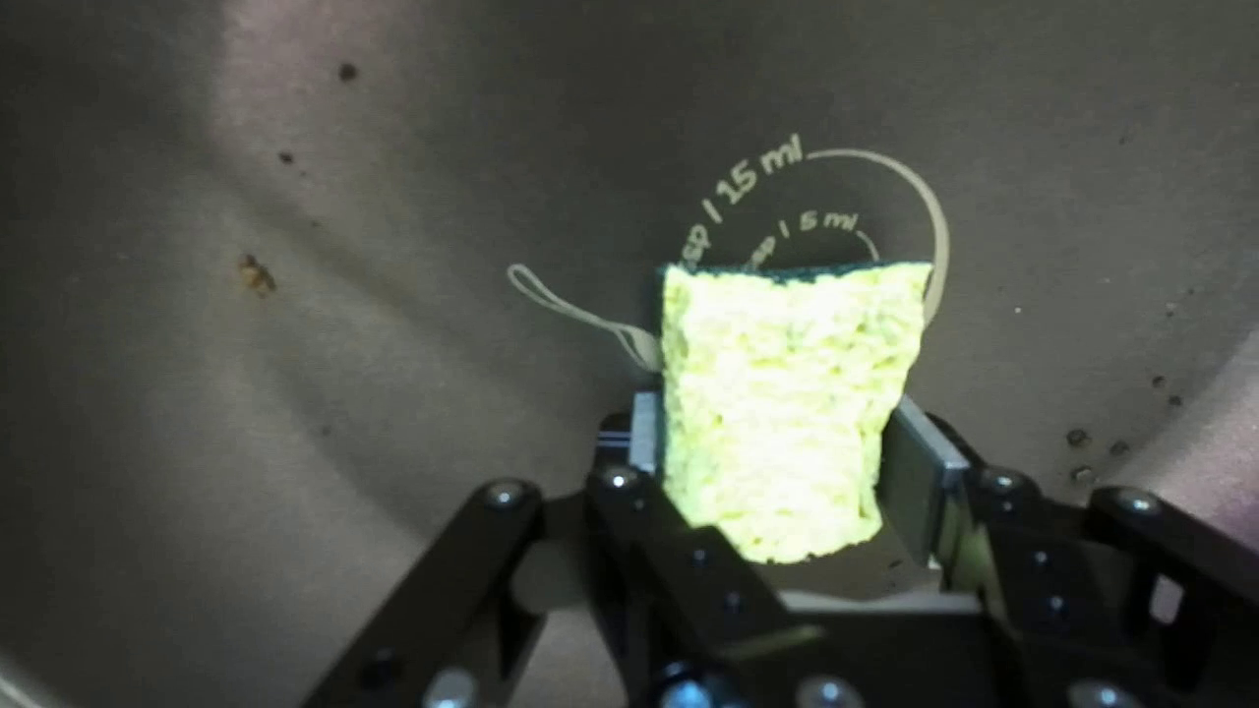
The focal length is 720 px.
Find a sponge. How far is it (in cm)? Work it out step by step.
Pixel: (792, 364)
Opposite edges: (665, 414), (890, 413)
Size in pixels = √((890 - 665)² + (414 - 413)²) = 225 px
Real size ≈ 4.6 cm
Depth = focal length · real size / size in pixels = 720 · 4.6 / 225 = 14.7 cm
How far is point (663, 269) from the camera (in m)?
0.146
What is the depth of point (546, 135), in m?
0.134
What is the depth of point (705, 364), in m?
0.140
